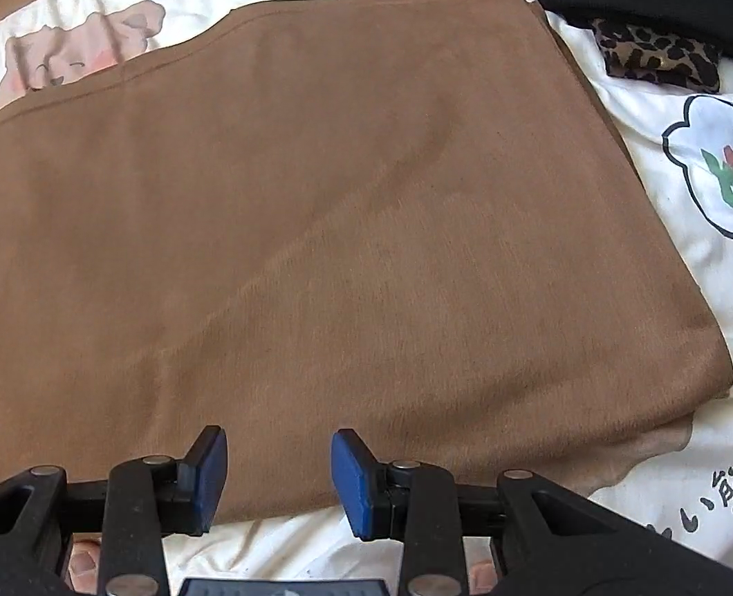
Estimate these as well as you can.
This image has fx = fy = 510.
Q: Estimate how far the brown garment located at (280, 209) lies from the spot at pixel (457, 567) in the physical scene. Answer in centimetres.
A: 23.3
Q: How far back from the lens is the brown garment located at (280, 209)? Answer in centimetres.
A: 27.2
Q: Please tell me the depth of the spot at pixel (222, 45) as seen from the camera. Answer in centimetres.
A: 34.9
